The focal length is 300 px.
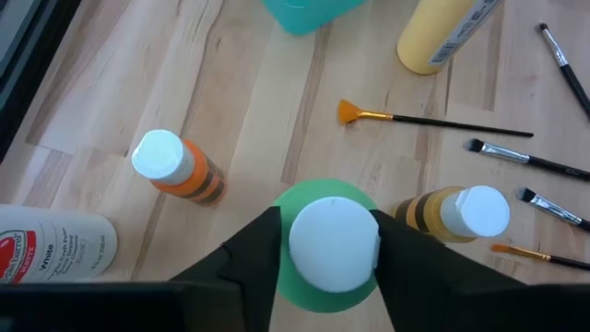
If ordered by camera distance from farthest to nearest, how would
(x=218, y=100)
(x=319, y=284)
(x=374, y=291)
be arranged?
(x=218, y=100), (x=374, y=291), (x=319, y=284)

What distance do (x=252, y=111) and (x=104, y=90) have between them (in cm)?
13.4

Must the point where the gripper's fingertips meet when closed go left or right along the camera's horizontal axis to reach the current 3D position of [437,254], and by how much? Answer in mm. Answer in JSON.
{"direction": "right", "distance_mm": 23}

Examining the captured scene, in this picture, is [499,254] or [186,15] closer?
[499,254]

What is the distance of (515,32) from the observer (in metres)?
0.294

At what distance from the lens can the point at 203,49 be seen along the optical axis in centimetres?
27.8

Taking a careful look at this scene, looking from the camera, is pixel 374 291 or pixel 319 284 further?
pixel 374 291

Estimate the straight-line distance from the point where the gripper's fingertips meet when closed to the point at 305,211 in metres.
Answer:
0.017

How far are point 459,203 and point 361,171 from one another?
107mm

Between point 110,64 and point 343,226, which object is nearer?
point 343,226

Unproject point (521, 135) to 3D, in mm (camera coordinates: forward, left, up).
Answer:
(268, -203, 31)

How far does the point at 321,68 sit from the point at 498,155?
0.582ft

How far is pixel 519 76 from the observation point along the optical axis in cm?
28.4

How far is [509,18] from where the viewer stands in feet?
0.975

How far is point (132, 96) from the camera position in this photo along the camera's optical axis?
266mm

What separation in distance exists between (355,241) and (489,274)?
0.038 m

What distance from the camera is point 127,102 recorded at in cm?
26.4

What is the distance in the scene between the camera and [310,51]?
28.2cm

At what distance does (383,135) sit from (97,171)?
249 mm

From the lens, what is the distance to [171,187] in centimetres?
16.8

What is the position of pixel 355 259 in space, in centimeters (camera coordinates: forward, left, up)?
(9.1, -1.8, -2.8)

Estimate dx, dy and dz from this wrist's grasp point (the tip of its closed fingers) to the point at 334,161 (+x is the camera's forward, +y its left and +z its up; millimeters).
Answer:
(150, -22, 25)

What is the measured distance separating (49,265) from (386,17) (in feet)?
1.086

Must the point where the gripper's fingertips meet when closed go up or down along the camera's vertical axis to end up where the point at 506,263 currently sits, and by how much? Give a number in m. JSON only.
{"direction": "down", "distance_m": 0.059}

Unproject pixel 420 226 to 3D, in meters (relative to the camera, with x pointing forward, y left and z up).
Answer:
(0.197, -0.081, -0.038)

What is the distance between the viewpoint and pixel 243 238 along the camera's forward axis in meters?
0.080

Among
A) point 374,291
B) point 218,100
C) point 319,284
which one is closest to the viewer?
point 319,284
